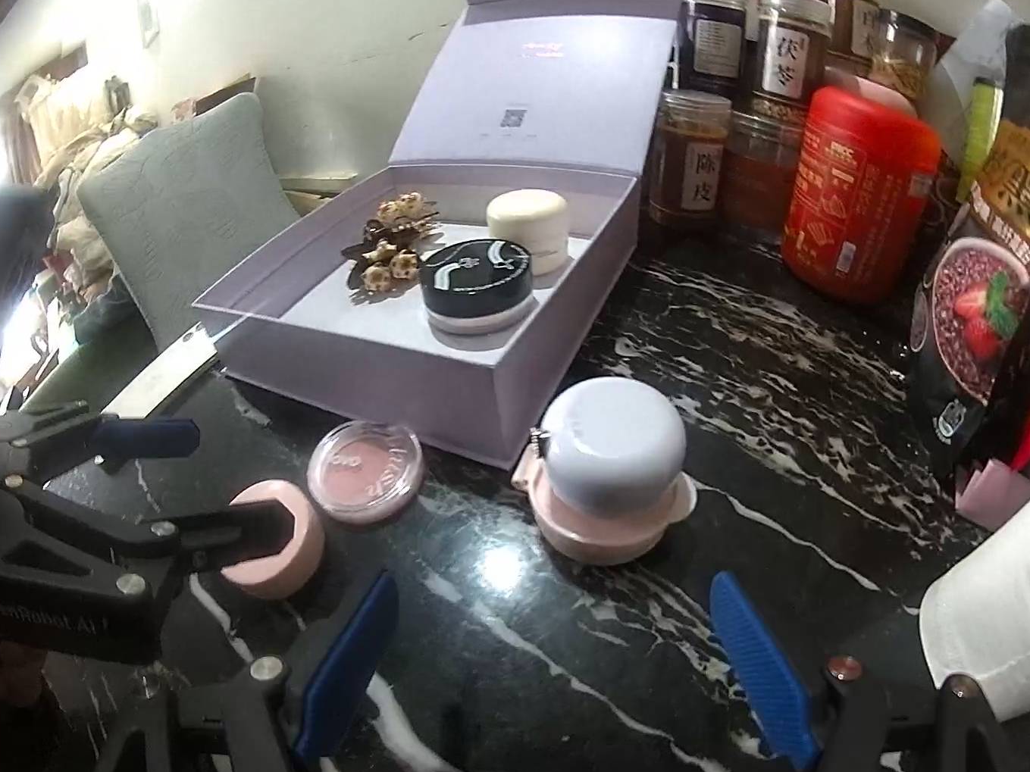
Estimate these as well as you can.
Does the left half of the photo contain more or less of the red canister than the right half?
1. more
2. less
2.

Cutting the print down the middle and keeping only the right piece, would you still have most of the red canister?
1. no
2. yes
2.

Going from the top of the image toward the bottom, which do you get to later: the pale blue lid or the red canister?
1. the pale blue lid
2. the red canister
1.

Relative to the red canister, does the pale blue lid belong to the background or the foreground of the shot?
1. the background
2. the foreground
2.

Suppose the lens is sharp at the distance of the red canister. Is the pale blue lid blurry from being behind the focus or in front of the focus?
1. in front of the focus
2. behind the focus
1.

